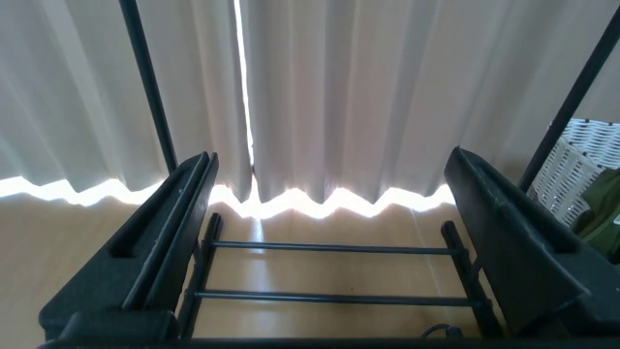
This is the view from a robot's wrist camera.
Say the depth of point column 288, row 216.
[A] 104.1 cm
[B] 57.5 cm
[A] 104.1 cm
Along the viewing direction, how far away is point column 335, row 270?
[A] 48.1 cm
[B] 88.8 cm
[B] 88.8 cm
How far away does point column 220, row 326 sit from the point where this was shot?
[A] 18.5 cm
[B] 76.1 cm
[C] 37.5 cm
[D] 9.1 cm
[B] 76.1 cm
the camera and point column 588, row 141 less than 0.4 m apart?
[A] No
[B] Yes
[A] No
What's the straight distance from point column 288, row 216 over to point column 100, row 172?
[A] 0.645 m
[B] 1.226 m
[A] 0.645 m
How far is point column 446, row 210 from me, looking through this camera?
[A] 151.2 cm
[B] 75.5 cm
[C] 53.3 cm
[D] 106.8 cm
[D] 106.8 cm
